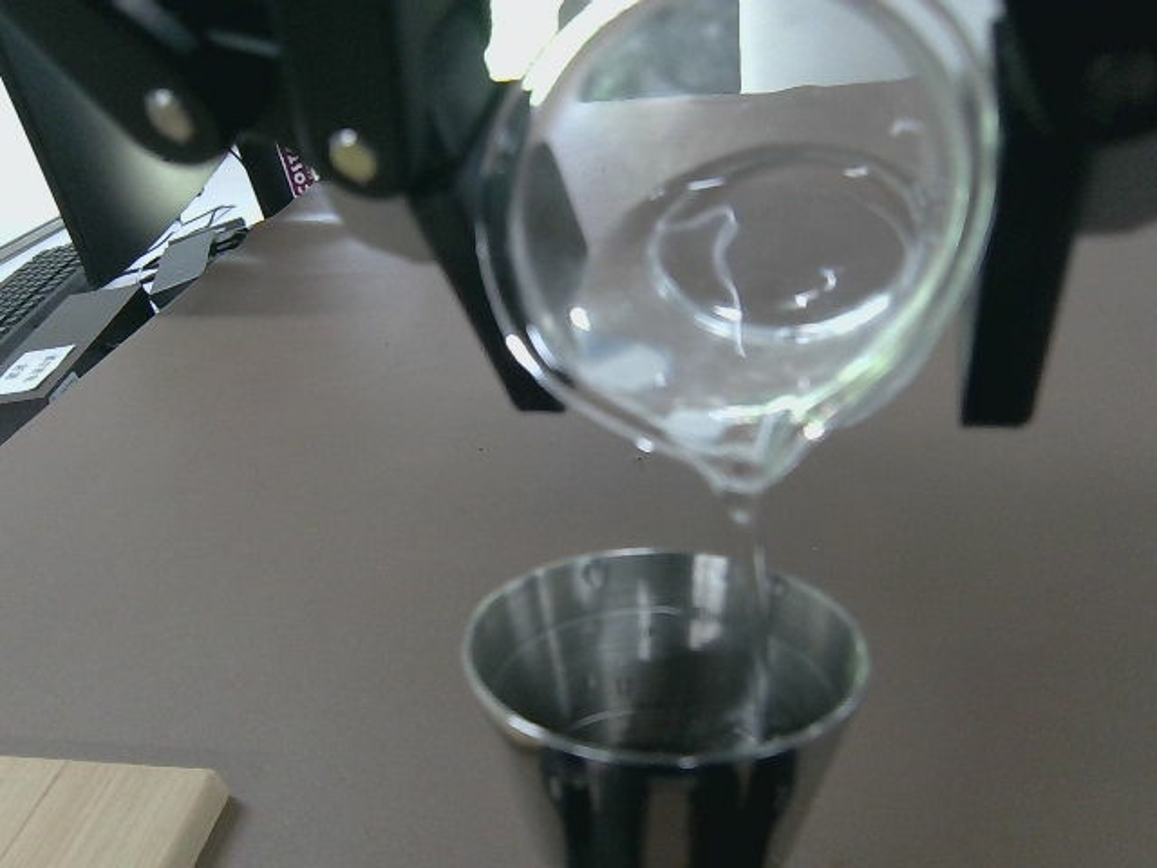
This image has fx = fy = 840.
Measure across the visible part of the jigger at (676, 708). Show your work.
True size ≈ 4.1 cm
Opposite edges: (483, 708), (855, 708)
Apparent size = 855 - 483 = 372 px
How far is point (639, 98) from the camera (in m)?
0.11
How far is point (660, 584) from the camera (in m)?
0.12
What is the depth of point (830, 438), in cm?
45.8
